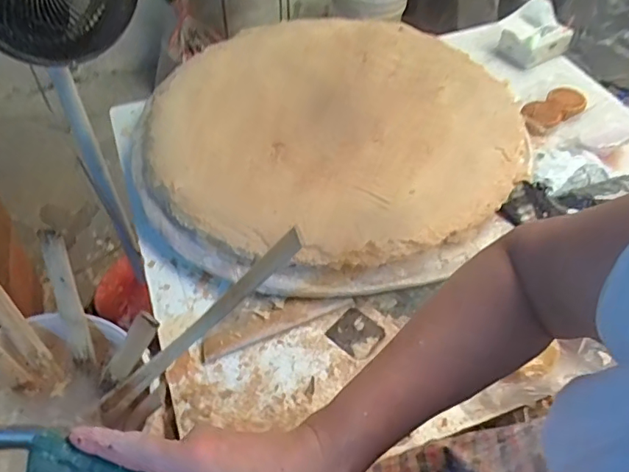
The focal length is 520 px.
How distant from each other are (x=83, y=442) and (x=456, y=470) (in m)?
0.336

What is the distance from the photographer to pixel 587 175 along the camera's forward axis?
2.772ft

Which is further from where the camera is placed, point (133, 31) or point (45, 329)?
point (133, 31)

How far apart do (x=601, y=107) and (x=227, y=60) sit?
0.705m

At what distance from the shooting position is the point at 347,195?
77.6cm

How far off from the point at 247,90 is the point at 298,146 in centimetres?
15.0

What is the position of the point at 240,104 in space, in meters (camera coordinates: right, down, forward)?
(-0.127, -0.225, 0.886)

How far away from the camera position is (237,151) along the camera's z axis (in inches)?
32.93

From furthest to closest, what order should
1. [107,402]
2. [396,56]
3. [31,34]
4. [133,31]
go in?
1. [133,31]
2. [396,56]
3. [31,34]
4. [107,402]

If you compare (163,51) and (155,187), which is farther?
(163,51)

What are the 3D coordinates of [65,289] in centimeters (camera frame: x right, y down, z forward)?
(-32.7, 7.0, 67.5)

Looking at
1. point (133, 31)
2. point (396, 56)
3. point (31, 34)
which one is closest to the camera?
point (31, 34)

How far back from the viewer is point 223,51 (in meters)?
1.046

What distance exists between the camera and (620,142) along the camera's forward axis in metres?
0.906

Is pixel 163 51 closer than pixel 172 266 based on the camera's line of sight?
No

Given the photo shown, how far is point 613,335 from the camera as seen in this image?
0.929 ft

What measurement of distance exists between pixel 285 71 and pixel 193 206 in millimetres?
367

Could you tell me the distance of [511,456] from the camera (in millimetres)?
486

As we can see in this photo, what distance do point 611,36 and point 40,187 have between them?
6.907 feet

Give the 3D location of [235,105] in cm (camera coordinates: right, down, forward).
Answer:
(-13.4, -22.1, 88.1)

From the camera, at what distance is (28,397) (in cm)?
69.3

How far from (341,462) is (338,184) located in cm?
52.5

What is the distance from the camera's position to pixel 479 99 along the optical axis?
90.3cm
